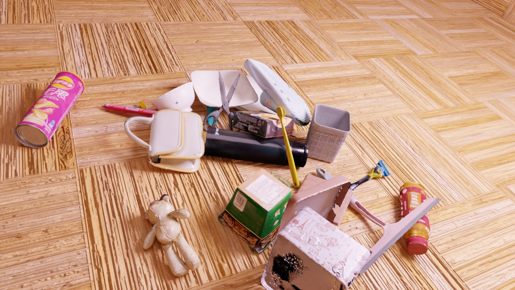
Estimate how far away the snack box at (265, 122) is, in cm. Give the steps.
Edges: (230, 118), (293, 130)
Physical size parallel to the image plane ≈ 15.7 cm
Apparent size = √((293 − 230)² + (130 − 118)²) = 64 px
Focal length ≈ 370 px
Distance from the camera = focal length × physical size / apparent size = 370 × 15.7 / 64 = 90.8 cm
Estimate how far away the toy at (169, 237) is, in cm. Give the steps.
Edges: (164, 194), (181, 276)
Physical size parallel to the image plane ≈ 15.4 cm
Apparent size = √((181 − 164)² + (276 − 194)²) = 84 px
Distance from the camera = focal length × physical size / apparent size = 370 × 15.4 / 84 = 67.8 cm
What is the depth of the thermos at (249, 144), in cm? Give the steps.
Edges: (205, 140), (308, 156)
Physical size parallel to the image plane ≈ 25.0 cm
Apparent size = √((308 − 205)² + (156 − 140)²) = 104 px
Distance from the camera = focal length × physical size / apparent size = 370 × 25.0 / 104 = 88.9 cm
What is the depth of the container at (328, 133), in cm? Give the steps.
Edges: (335, 107), (321, 160)
Physical size parallel to the image plane ≈ 13.8 cm
Apparent size = √((335 − 321)² + (160 − 107)²) = 55 px
Distance from the camera = focal length × physical size / apparent size = 370 × 13.8 / 55 = 92.8 cm
